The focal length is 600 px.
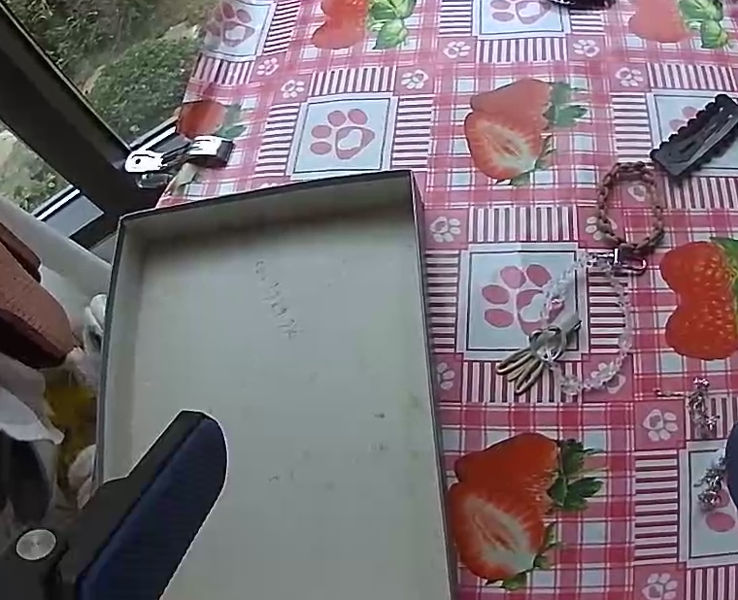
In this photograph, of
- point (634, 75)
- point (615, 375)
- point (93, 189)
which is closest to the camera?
point (615, 375)

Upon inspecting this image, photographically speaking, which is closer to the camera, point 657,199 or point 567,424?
point 567,424

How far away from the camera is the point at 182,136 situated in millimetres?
459

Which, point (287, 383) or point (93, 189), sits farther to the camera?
point (93, 189)

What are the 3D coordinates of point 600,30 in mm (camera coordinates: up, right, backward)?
(207, 174, -402)

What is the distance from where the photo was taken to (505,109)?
0.397 m

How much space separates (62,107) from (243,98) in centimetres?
46.0

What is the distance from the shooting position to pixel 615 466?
0.304m

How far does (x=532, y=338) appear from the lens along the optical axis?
0.334 meters

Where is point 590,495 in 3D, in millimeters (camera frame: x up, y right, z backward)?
(-111, 118, -303)

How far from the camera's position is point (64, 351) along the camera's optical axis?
2.043 ft

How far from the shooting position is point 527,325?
342 millimetres

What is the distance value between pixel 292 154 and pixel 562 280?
0.213m

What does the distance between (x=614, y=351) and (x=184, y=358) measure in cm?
27.2

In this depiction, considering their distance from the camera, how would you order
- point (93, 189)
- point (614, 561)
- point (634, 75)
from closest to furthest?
point (614, 561)
point (634, 75)
point (93, 189)

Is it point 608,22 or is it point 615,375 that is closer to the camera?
point 615,375

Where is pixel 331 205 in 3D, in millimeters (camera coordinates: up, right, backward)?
(61, -25, -387)

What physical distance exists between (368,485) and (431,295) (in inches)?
4.74

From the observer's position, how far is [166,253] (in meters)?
0.420

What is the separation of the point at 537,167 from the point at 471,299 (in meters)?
0.101

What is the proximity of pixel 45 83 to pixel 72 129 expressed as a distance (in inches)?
3.35

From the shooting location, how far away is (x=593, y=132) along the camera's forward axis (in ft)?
1.227

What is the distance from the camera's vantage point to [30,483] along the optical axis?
0.750m
